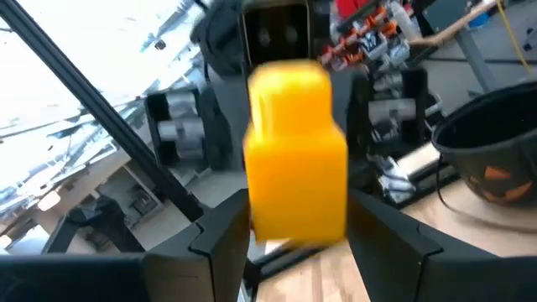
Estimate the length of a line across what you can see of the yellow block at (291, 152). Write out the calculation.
True span ≈ 3.2 cm
Edge pixels: (244, 152), (346, 152)
Apparent span = 346 - 244 = 102 px
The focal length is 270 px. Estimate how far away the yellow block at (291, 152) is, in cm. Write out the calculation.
Depth = focal length * true span / apparent span = 270 * 3.2 / 102 = 8.5 cm
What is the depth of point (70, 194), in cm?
443.9
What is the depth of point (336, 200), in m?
0.090
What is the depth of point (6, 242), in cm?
380.8
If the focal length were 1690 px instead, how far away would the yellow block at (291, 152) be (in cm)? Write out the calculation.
Depth = focal length * true span / apparent span = 1690 * 3.2 / 102 = 53.0 cm
